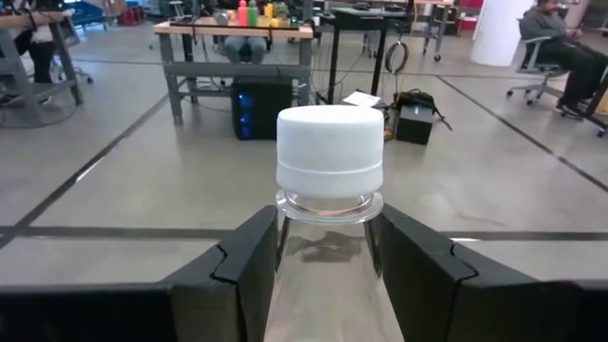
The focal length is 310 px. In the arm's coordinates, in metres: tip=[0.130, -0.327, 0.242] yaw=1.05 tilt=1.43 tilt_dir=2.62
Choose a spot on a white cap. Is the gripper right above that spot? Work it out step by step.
White cap: at (329, 151)
Where the gripper would land: (332, 220)
Error right in the picture ≈ -0.002 m
Error up in the picture ≈ 0.001 m
Picture right, in the arm's axes = (cos(yaw), sin(yaw)) = (cos(1.05), sin(1.05)) = (0.498, 0.867)
Picture up, in the arm's axes = (-sin(yaw), cos(yaw)) = (-0.867, 0.498)
Move = error right × picture right + error up × picture up = -0.002 × (0.498, 0.867) + 0.001 × (-0.867, 0.498) = (-0.002, -0.001) m
New position = tip + move = (0.130, -0.327) + (-0.002, -0.001) = (0.128, -0.328) m
Distance to move = √((-0.002)² + (-0.001)²) = 0.002 m
Lined up (within 0.02 m)? 0.002 < 0.02, so yes
